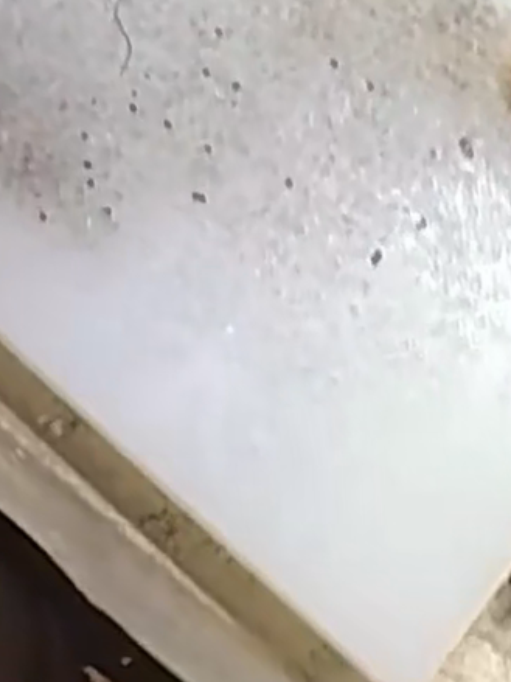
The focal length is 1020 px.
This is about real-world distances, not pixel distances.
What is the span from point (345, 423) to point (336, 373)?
1.7 centimetres

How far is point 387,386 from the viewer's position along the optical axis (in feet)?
1.144

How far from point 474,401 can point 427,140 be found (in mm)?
96

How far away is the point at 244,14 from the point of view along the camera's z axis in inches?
15.20

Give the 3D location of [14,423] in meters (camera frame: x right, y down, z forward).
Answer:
(-0.084, 0.029, 0.353)

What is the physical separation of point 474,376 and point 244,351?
0.075 m

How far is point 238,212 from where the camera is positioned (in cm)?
36.3

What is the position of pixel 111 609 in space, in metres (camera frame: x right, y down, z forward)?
(-0.050, 0.091, 0.357)

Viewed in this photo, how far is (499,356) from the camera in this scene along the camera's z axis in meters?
0.354

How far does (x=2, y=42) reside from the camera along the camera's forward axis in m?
0.373

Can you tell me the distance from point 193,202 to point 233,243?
21 mm

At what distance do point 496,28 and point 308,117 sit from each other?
0.085 metres

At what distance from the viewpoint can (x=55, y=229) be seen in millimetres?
355

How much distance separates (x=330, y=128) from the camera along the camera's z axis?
1.235ft

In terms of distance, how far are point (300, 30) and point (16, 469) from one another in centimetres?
19.4

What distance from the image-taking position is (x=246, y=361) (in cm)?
34.5

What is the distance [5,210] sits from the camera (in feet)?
1.164

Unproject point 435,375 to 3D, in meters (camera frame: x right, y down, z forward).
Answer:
(0.058, 0.010, 0.350)
